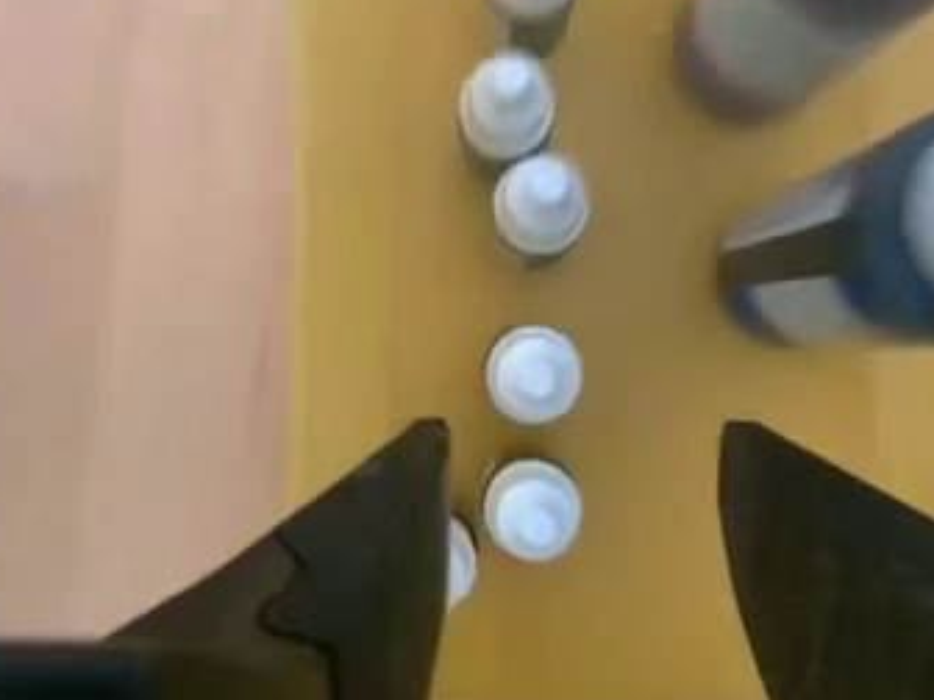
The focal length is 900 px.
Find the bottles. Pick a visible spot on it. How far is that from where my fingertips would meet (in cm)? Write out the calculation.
Where the fingertips would meet: at (586, 489), depth ≈ 10.9 cm
Bottles: at (532, 365), depth ≈ 16.1 cm
Forward = object depth − fingertip depth = 16.1 − 10.9 = 5.2 cm
Right of the fingertips ≈ -0.5 cm
Down from the fingertips ≈ -1.3 cm
Total distance = √(forward² + right² + down²) = √(5.2² + (-0.5)² + (-1.3)²) = 5.4 cm
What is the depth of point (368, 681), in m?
0.075
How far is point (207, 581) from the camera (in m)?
0.068
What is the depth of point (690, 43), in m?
0.190
